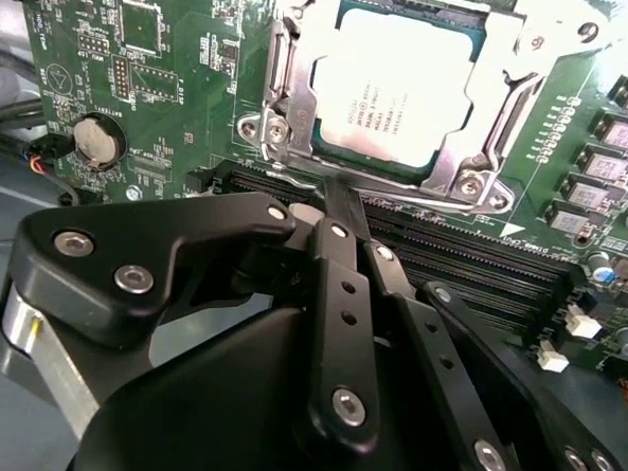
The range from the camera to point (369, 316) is 8.9 centimeters.
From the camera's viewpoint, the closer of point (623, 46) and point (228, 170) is point (623, 46).
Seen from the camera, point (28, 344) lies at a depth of 7.5 centimeters.
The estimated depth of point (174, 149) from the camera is 17.4 centimeters.
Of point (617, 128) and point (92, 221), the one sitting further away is point (617, 128).
